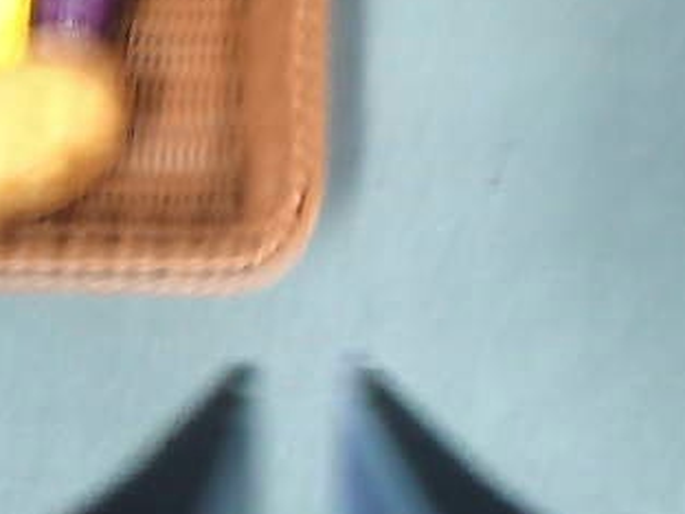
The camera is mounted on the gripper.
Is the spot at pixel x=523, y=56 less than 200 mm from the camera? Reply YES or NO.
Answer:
NO
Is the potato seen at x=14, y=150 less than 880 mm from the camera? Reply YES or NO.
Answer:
YES
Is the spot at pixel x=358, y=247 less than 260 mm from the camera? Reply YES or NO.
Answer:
NO
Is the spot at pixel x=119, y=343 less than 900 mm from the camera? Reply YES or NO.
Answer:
YES
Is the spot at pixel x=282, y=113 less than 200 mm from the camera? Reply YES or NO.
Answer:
NO
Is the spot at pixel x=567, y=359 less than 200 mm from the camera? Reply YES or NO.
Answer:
NO
